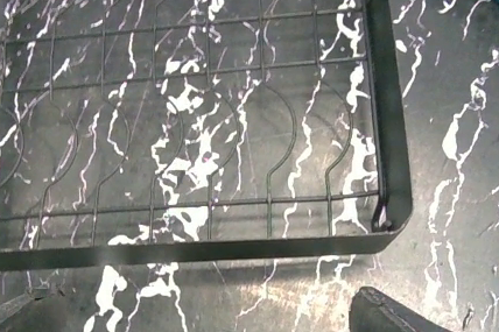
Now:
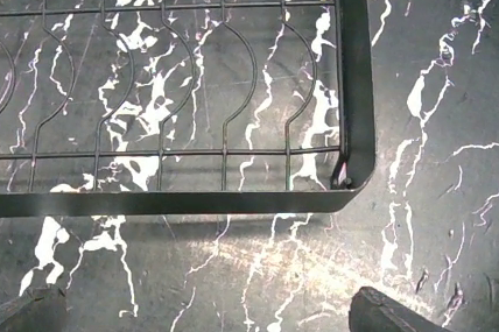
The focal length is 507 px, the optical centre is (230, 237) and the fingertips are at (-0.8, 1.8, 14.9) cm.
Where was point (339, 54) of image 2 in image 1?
[373, 104]
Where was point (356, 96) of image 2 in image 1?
[391, 142]
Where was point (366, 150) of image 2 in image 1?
[404, 193]
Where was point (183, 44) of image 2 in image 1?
[227, 103]
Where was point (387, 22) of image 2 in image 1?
[418, 72]
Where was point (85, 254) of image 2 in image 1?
[142, 300]
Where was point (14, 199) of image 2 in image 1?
[76, 251]
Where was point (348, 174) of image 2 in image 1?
[387, 216]
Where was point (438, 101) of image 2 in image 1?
[473, 143]
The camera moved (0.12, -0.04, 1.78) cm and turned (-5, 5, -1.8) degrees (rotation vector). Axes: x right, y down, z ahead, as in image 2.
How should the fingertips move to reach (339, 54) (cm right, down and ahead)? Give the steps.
Same point in image 1: (373, 104)
Lens distortion: small
With the camera's turn undone = (373, 104) rotated by (5, -5, 1.8) degrees = (334, 63)
Parallax in y = 63 − 54 = 9 px, too small to triangulate
Depth by eye ≈ 30.9 cm
Right of the camera = (x − centre x) × depth / focal length = (339 − 230) × 30.9 / 507 = 6.6 cm
Down from the camera = (y − centre y) × depth / focal length = (54 − 237) × 30.9 / 507 = -11.2 cm
Offset = (right, down, depth) − fingertips = (6.6, -11.2, 30.9) − (-0.8, 1.8, 14.9) = (7.4, -13.0, 16.0) cm
Between the fingers? no
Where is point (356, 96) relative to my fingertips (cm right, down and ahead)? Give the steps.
Same point in image 1: (391, 142)
Lens distortion: small
With the camera's turn undone = (391, 142) rotated by (5, -5, 1.8) degrees = (350, 103)
Parallax in y = 103 − 96 = 7 px, too small to triangulate
Depth by eye ≈ 26.7 cm
Right of the camera = (x − centre x) × depth / focal length = (356 − 230) × 26.7 / 507 = 6.6 cm
Down from the camera = (y − centre y) × depth / focal length = (96 − 237) × 26.7 / 507 = -7.4 cm
Offset = (right, down, depth) − fingertips = (6.6, -7.4, 26.7) − (-0.8, 1.8, 14.9) = (7.4, -9.2, 11.8) cm
Between the fingers? no
